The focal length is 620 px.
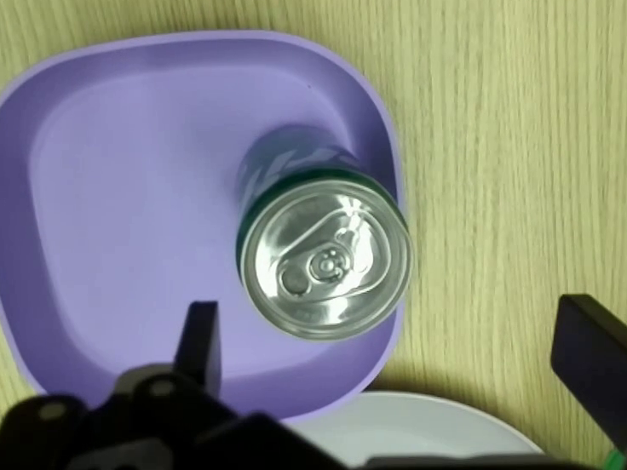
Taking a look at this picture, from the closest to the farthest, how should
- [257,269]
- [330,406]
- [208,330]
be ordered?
[208,330] → [257,269] → [330,406]

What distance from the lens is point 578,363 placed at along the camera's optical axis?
151mm

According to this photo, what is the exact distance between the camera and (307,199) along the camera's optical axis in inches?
7.34

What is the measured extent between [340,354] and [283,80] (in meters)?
0.14

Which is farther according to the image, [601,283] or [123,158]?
[601,283]

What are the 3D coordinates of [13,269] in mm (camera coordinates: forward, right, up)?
(272, -135, -15)

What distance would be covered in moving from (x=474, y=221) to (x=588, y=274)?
0.219 feet

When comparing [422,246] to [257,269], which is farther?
[422,246]

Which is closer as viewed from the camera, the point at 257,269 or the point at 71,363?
the point at 257,269

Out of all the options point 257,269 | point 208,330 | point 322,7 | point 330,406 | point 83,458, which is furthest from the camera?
point 330,406

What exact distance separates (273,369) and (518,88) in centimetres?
17.8

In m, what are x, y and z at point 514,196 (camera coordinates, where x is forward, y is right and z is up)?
(0.309, 0.096, 0.018)

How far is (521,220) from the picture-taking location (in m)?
0.31

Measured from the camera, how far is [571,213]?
0.31 meters

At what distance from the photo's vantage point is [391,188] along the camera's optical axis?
0.897 ft

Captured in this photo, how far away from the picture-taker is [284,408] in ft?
1.02

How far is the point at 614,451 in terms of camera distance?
0.36m

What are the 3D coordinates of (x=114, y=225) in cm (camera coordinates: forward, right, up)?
(29.1, -9.4, 0.5)

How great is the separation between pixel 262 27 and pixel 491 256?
0.16 meters

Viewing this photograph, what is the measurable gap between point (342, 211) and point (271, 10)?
12.6 cm

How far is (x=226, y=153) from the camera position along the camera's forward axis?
0.942 ft

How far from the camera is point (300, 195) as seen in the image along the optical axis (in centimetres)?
18.5

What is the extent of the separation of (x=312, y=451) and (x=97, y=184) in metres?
0.23
